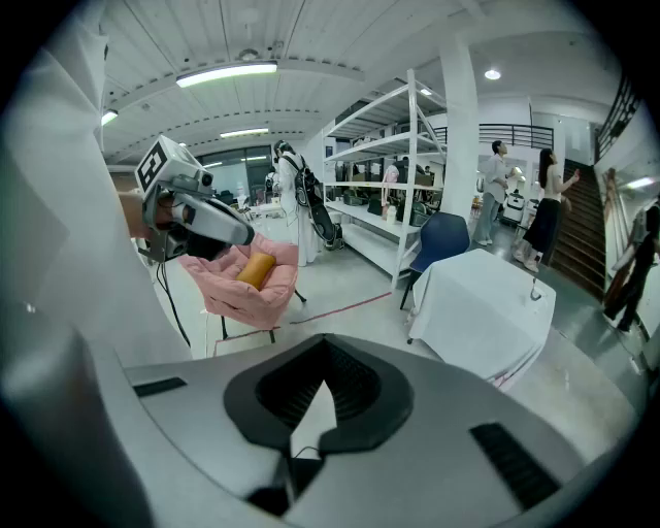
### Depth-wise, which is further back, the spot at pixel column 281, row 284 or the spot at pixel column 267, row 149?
the spot at pixel column 267, row 149

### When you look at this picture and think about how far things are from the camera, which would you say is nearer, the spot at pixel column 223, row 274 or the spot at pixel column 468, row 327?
the spot at pixel column 468, row 327

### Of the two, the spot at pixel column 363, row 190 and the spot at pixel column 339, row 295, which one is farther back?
the spot at pixel column 363, row 190

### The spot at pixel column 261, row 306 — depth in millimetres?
~793 mm

